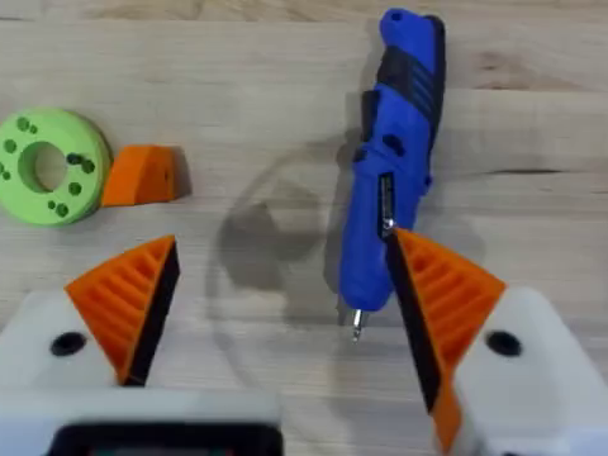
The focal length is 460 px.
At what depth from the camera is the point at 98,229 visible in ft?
1.156

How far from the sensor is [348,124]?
0.346 meters

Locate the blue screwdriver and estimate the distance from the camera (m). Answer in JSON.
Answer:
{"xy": [393, 151], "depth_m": 0.309}

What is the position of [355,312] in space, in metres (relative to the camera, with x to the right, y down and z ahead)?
(0.039, 0.064, 0.359)

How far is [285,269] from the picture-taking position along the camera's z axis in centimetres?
35.7

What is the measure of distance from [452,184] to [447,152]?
2.4cm

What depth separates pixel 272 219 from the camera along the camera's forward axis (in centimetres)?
35.3

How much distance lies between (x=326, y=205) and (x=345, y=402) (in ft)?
0.507

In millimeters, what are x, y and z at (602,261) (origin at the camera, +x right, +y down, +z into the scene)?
(219, 25, 357)

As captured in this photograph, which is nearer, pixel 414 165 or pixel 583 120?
pixel 414 165

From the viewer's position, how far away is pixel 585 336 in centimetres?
36.3

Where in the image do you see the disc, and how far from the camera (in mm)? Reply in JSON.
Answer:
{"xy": [48, 167], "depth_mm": 347}

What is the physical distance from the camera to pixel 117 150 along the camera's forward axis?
347mm

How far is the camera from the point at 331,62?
342 millimetres

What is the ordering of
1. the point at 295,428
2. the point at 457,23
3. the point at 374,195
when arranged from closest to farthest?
the point at 374,195 → the point at 457,23 → the point at 295,428

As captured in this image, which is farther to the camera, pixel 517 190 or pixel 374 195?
pixel 517 190

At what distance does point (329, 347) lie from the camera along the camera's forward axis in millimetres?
363

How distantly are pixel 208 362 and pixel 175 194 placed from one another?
13.5cm

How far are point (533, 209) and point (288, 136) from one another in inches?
7.44
